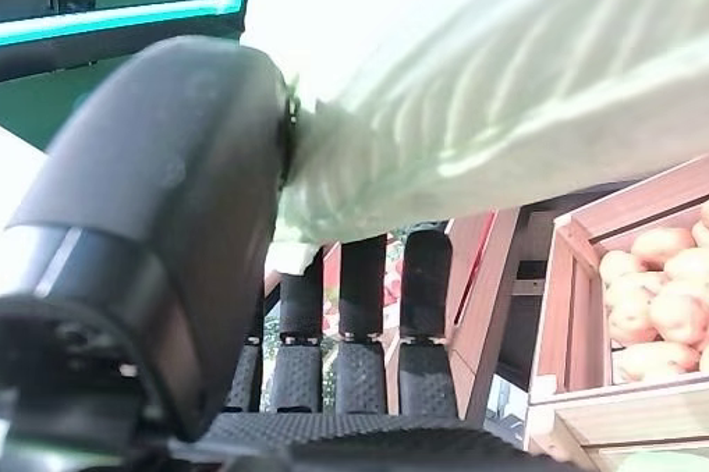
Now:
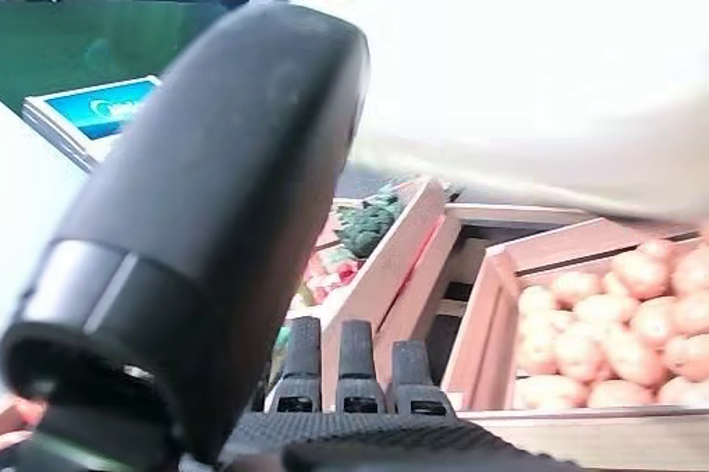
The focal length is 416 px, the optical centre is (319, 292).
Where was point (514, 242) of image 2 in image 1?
[583, 208]
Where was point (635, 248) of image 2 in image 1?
out of view
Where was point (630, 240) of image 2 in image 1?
out of view
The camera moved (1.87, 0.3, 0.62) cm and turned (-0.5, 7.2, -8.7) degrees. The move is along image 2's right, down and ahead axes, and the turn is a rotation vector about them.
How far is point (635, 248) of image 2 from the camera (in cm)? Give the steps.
Match in image 1: out of view, so can't triangulate
Depth by eye ≈ 58.1 cm
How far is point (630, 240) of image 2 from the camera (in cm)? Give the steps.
Match in image 1: out of view, so can't triangulate
Depth by eye ≈ 58.5 cm
